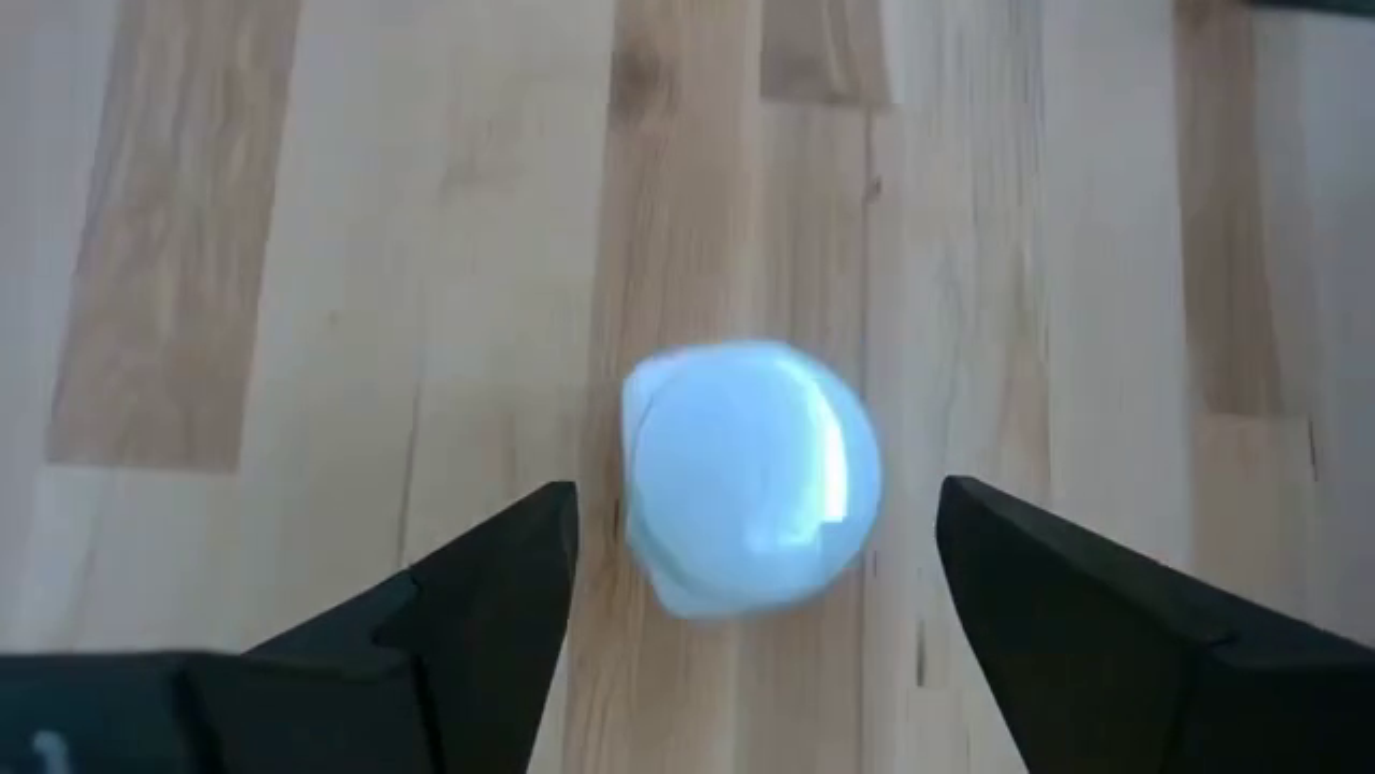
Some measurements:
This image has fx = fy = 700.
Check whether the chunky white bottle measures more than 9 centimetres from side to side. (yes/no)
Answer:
No
